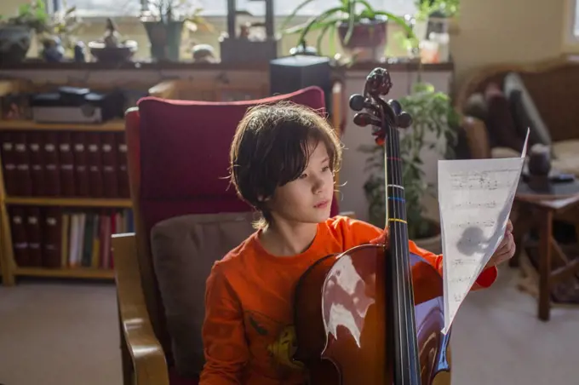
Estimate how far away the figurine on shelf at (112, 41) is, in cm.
307.8
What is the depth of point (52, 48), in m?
3.15
